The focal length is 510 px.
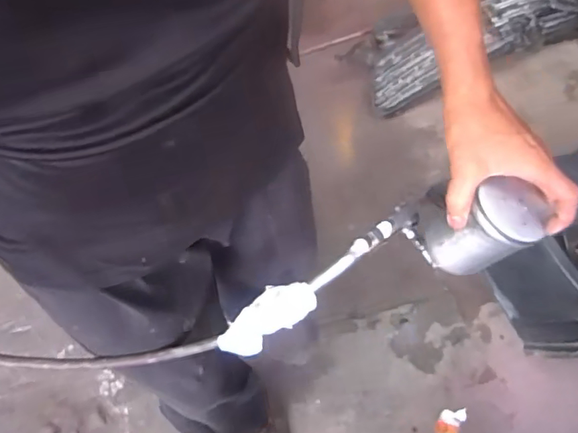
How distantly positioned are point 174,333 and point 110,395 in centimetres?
70.8

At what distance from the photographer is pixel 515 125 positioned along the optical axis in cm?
45.5

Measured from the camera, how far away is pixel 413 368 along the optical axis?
119.7cm

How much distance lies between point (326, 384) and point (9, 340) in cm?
79.7

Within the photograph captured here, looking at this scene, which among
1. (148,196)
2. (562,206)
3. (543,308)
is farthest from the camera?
(543,308)

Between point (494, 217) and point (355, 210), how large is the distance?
3.007ft

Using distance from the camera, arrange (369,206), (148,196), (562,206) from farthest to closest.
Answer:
(369,206) → (562,206) → (148,196)

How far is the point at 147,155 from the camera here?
329 mm

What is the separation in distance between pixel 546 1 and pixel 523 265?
31.18 inches

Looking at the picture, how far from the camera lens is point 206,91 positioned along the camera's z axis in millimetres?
309

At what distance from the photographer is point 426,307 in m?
1.245

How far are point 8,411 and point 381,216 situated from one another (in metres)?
1.020

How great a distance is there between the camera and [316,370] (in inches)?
47.15

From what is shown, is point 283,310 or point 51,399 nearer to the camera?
point 283,310

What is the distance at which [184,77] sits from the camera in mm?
288

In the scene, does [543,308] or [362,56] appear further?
[362,56]

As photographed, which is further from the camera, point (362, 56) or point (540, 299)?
point (362, 56)

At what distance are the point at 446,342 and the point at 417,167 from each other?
0.492m

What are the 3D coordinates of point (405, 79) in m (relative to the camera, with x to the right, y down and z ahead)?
(0.336, -0.397, 1.476)

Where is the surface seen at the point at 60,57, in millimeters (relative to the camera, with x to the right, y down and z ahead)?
(-102, -71, 226)

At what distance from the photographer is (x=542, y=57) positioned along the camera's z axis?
1549mm

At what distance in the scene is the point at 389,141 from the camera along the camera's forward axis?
4.822 feet

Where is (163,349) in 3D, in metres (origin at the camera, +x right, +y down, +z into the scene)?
(-0.146, 0.155, 0.595)
